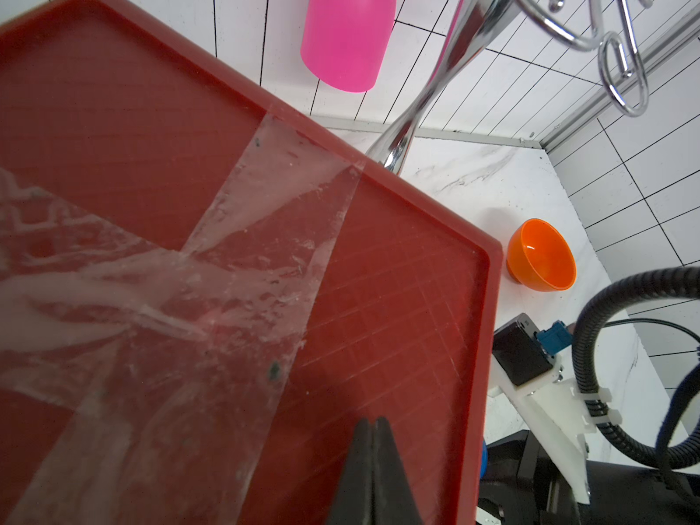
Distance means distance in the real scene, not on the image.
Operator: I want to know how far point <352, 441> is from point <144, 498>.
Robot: About 56 millimeters
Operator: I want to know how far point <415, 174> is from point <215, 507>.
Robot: About 486 millimeters
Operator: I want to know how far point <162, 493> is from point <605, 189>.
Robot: About 859 millimeters
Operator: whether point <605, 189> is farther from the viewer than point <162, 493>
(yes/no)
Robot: Yes
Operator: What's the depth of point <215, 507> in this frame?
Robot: About 79 millimeters
